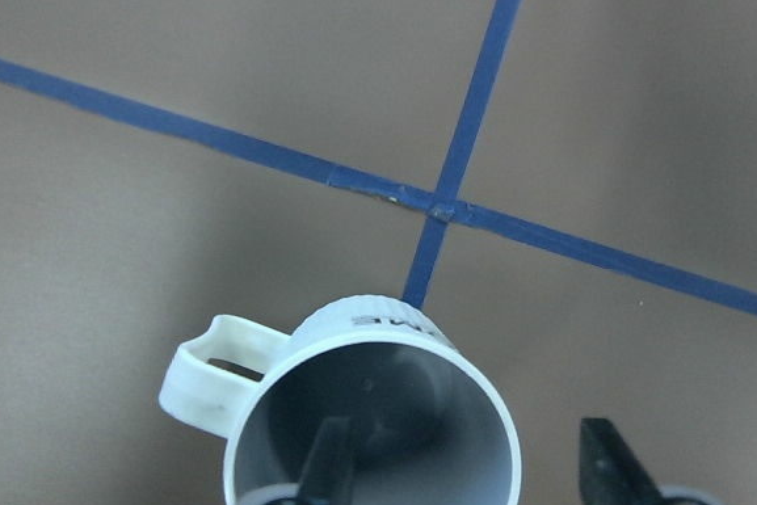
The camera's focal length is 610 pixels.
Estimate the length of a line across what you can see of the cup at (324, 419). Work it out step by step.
Physical span: about 11.4 cm
Endpoints: (179, 419), (511, 419)
Span in pixels = 511 - 179 = 332 px
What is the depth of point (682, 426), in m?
0.300
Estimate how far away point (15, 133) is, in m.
0.259
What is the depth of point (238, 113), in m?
0.269
